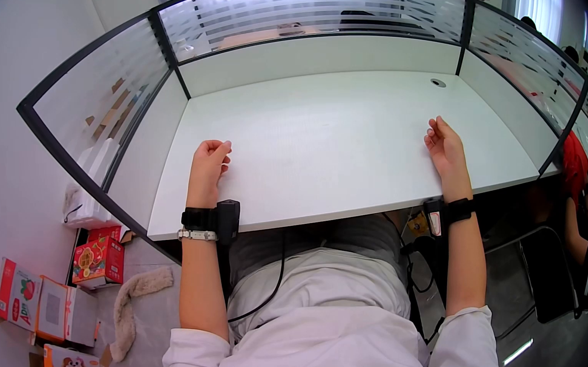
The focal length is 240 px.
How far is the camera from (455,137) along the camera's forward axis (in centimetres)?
38.1

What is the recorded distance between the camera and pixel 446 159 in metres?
0.379

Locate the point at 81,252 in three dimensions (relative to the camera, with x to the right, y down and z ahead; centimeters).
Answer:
(-140.8, 43.0, 103.6)

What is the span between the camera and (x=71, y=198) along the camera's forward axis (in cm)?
104.2

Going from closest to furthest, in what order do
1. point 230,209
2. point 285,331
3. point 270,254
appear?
point 285,331, point 230,209, point 270,254

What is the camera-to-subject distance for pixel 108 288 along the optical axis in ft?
3.417

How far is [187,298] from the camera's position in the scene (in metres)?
0.301

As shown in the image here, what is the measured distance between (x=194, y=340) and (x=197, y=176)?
0.260 metres

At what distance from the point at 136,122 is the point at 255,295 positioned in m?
0.431

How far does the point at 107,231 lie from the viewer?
1303 mm

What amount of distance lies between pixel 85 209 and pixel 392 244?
5.831 ft

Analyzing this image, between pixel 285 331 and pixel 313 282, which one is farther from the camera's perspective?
pixel 313 282

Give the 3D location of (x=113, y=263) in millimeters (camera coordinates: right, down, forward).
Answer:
(-1098, 470, 1063)

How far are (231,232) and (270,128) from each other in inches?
16.57

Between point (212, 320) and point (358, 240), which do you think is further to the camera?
point (358, 240)

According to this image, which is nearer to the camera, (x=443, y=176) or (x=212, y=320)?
(x=212, y=320)

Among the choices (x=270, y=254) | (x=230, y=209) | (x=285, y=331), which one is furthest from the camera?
(x=270, y=254)

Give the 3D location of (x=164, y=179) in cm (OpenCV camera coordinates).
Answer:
(-30.3, -1.3, 49.7)

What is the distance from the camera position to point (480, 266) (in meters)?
0.286

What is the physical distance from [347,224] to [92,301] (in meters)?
1.613

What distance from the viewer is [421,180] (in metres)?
0.609

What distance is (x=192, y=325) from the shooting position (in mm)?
289

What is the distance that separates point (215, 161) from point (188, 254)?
0.163 metres
